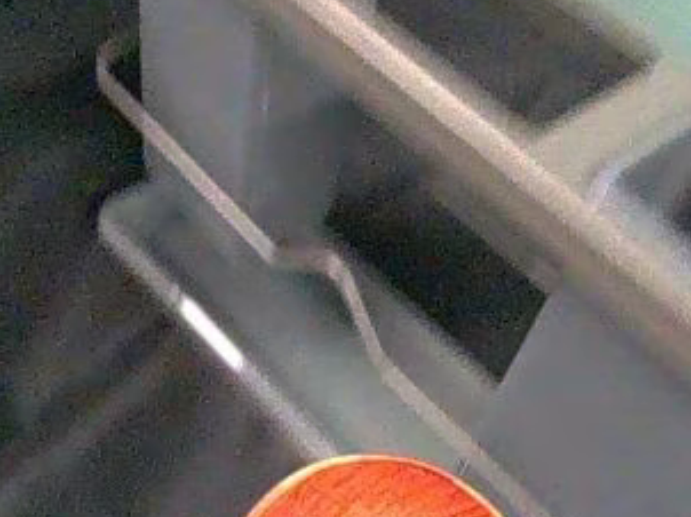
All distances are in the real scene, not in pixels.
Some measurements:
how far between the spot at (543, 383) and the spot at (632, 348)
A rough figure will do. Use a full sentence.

From the spot at (543, 383) to the spot at (632, 348) it is 3 centimeters.

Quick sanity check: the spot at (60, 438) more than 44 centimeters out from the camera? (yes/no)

no

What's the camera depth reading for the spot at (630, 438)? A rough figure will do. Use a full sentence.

Measured from the camera, the spot at (630, 438) is 20 centimeters away.

